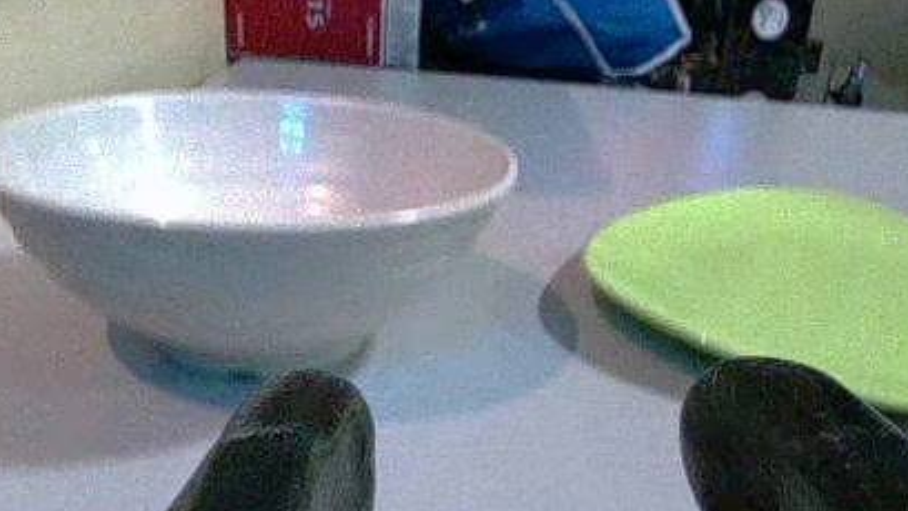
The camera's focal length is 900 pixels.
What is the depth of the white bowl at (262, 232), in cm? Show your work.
Real span ≈ 12.1 cm
Endpoints: (8, 218), (471, 244)
Apparent span = √((471 − 8)² + (244 − 218)²) = 464 px
Distance from the camera = focal length × real span ÷ apparent span = 900 × 12.1 ÷ 464 = 23.5 cm
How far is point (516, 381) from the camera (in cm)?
29.7
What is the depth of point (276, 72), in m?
0.81
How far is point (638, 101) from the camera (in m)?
0.80
